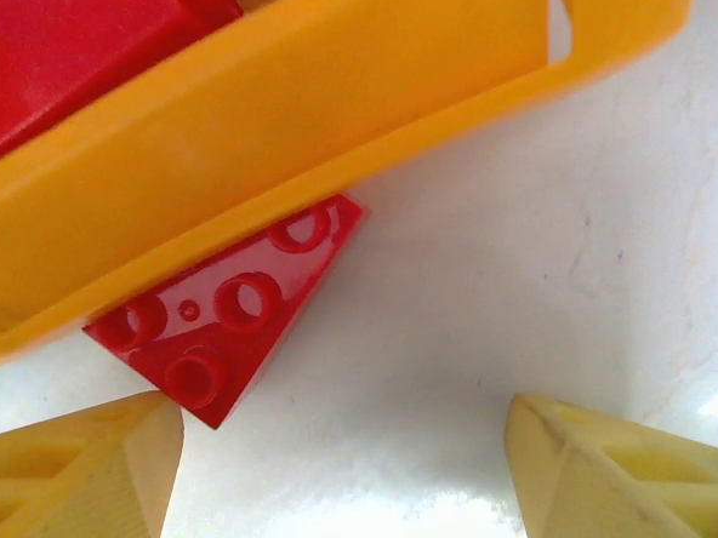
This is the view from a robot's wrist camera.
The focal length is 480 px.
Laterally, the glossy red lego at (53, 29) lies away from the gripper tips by 1.6 inches left.
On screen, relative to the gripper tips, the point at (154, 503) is lower.
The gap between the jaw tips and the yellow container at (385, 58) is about 2.7 inches.
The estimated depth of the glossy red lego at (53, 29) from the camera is 2.6 inches.
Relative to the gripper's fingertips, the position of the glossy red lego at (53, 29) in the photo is higher.
